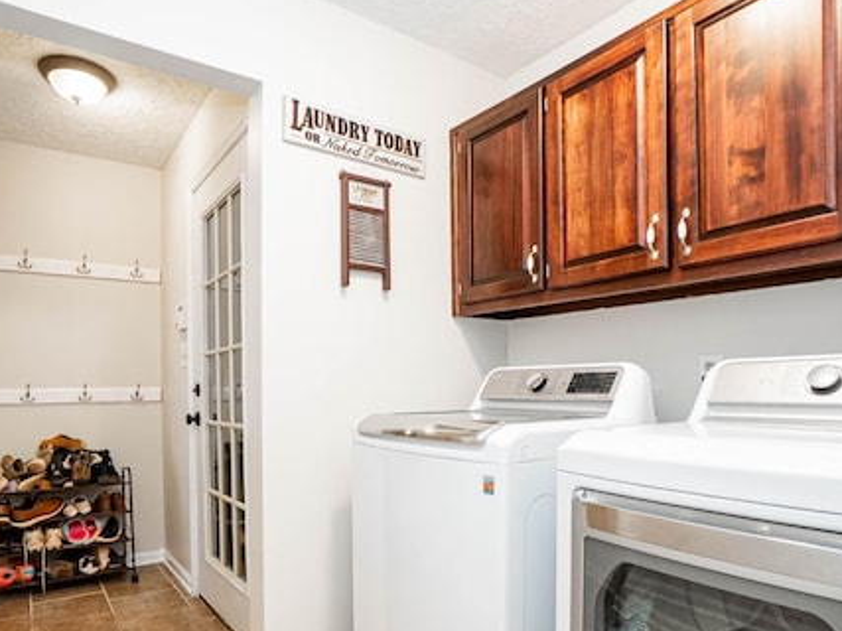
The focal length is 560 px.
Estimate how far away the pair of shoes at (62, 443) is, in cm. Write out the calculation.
Opposite edges: (38, 445), (86, 446)
True span: about 27.8 cm
Span in the image = sqrt((86 - 38)^2 + (446 - 445)^2) = 48 px
Distance = focal length * true span / span in the image = 560 * 27.8 / 48 = 324.3 cm
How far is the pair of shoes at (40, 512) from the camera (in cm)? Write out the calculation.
Opposite edges: (10, 519), (64, 501)
True span: about 29.8 cm
Span in the image = sqrt((64 - 10)^2 + (519 - 501)^2) = 57 px
Distance = focal length * true span / span in the image = 560 * 29.8 / 57 = 292.8 cm
